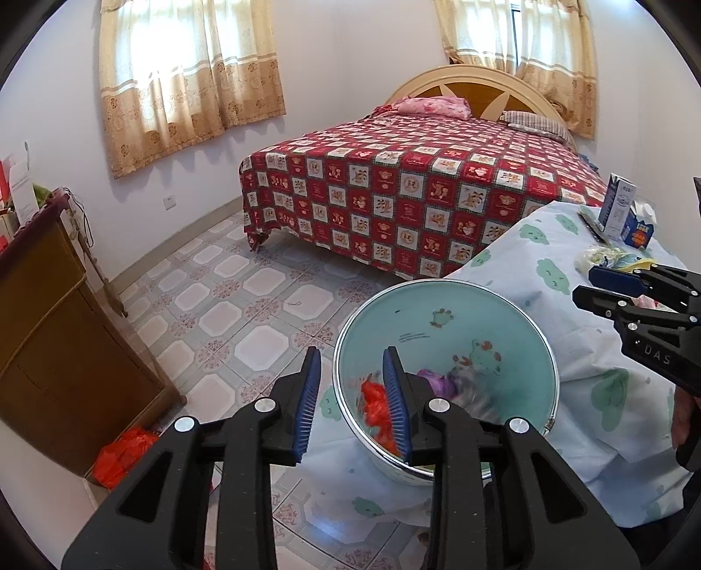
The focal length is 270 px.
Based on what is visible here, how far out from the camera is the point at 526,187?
57.1cm

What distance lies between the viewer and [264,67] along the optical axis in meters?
1.59

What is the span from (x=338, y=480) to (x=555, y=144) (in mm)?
2119

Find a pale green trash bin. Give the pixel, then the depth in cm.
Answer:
(443, 316), 33.1 cm

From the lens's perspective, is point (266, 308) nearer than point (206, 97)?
Yes

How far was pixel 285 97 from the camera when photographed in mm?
1957

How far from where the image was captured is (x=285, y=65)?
1.76 metres

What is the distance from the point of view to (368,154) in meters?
0.81

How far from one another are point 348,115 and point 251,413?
330.8 centimetres

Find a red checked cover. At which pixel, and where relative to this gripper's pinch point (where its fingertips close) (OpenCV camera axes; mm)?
(416, 197), offset (206, -317, 663)

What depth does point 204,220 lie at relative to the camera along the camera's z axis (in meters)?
1.83

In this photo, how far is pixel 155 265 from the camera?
5.143 ft

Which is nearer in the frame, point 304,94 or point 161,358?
point 161,358

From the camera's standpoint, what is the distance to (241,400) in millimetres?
822

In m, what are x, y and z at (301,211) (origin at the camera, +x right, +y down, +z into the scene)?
(-0.217, -0.336, 1.137)

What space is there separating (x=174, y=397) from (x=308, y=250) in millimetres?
1015

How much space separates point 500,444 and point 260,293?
127.3 cm

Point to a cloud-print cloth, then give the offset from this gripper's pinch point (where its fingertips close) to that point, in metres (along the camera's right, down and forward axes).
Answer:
[561,246], offset (0.324, -0.100, 0.189)

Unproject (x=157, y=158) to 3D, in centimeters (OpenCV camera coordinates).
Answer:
(-125.1, -84.1, 125.7)
